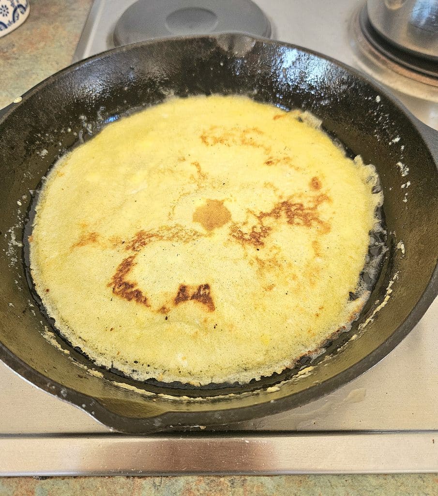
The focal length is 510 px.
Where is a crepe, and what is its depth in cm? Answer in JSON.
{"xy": [203, 241], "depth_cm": 33.7}
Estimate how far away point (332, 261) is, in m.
0.330
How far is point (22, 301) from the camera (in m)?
0.315
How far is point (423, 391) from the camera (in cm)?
29.4
